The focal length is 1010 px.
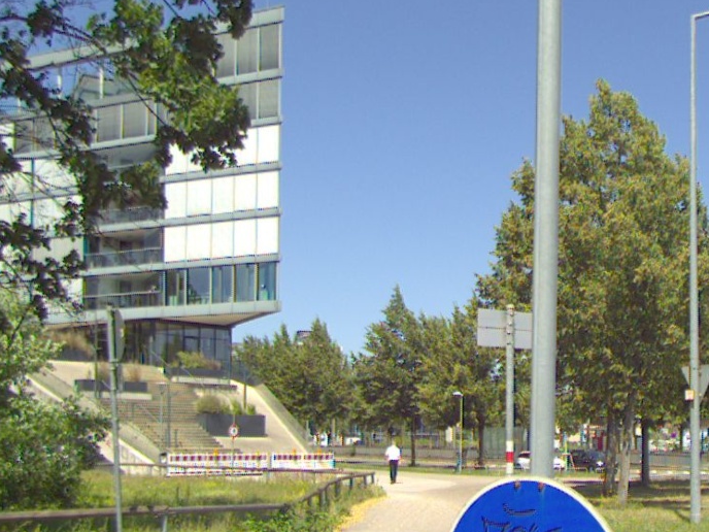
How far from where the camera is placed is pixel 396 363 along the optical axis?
73.7m

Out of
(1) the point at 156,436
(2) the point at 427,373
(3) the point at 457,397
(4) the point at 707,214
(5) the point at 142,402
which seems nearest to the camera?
(4) the point at 707,214

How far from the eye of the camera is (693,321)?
888 inches

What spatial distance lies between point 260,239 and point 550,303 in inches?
1702

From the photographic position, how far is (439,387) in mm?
65847

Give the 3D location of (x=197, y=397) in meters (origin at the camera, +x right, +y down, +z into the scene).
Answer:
(-8.46, 6.97, 55.95)

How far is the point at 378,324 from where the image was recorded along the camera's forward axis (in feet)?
247

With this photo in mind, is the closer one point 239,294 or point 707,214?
point 707,214

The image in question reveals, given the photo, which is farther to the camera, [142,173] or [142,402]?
[142,402]

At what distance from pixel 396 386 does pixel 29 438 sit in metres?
50.7

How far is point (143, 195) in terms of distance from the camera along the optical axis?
16.9m

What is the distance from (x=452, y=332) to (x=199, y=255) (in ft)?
58.2

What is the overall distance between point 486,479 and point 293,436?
56727 millimetres

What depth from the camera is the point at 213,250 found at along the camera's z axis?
70.3m

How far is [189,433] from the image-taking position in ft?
158

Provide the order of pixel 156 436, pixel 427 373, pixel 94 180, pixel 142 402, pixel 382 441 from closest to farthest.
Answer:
1. pixel 94 180
2. pixel 382 441
3. pixel 156 436
4. pixel 142 402
5. pixel 427 373

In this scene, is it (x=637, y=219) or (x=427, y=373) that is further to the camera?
(x=427, y=373)

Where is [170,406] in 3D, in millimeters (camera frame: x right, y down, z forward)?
(-10240, 7665, 57618)

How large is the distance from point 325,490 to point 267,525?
8.21 m

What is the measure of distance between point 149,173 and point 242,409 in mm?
42100

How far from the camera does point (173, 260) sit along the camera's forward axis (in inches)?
2817

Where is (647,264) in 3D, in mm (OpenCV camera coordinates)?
(6767, -45, 23031)

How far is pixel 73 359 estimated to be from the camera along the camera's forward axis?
63.8 m
